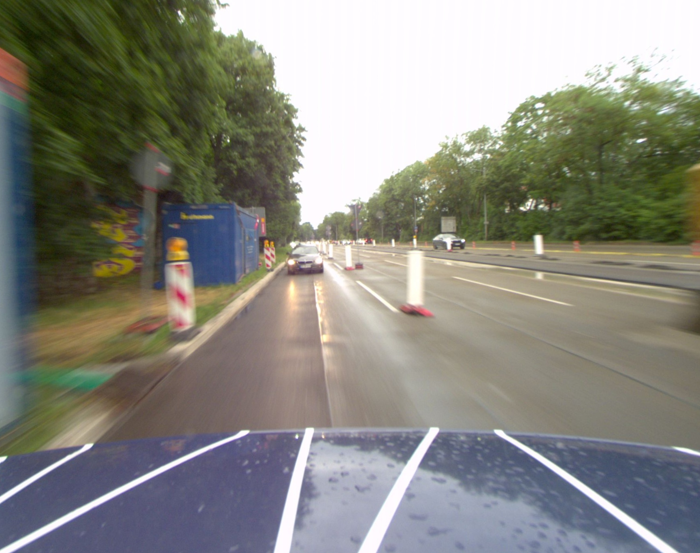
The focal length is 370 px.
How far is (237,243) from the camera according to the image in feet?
40.3

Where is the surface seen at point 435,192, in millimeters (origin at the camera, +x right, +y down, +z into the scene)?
(12914, -12998, 57984)

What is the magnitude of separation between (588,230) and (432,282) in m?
27.1

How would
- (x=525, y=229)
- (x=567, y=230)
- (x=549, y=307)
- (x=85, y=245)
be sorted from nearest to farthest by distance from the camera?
(x=85, y=245) → (x=549, y=307) → (x=567, y=230) → (x=525, y=229)

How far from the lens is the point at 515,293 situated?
10593 mm

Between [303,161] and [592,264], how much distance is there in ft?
107

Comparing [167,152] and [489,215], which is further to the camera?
[489,215]

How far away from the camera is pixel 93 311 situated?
27.0 ft

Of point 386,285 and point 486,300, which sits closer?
point 486,300

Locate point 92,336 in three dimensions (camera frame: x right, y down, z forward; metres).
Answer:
(-4.60, 1.07, 6.20)

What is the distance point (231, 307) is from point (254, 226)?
26.6 feet

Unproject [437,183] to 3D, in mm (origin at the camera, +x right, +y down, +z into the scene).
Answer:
(13649, -14925, 59551)

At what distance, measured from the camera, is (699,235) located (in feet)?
18.1

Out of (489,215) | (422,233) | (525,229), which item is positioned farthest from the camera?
(422,233)

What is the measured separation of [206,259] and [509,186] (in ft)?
133

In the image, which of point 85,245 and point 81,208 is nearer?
point 85,245

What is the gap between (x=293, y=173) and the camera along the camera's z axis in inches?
1570

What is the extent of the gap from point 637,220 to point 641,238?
5.20 ft

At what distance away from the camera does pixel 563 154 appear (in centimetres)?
3200

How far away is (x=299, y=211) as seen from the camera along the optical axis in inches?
2007

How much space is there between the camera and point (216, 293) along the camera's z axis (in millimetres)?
11518

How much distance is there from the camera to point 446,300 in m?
9.74

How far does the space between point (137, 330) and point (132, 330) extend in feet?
0.85
